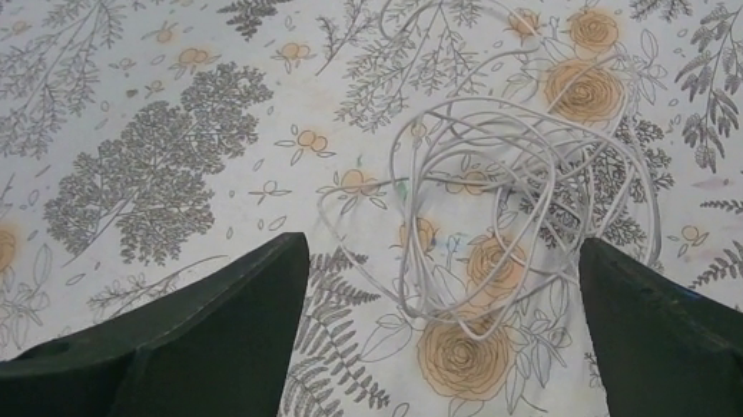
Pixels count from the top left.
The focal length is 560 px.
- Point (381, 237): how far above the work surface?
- 0 mm
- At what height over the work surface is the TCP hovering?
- 106 mm
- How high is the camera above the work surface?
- 247 mm
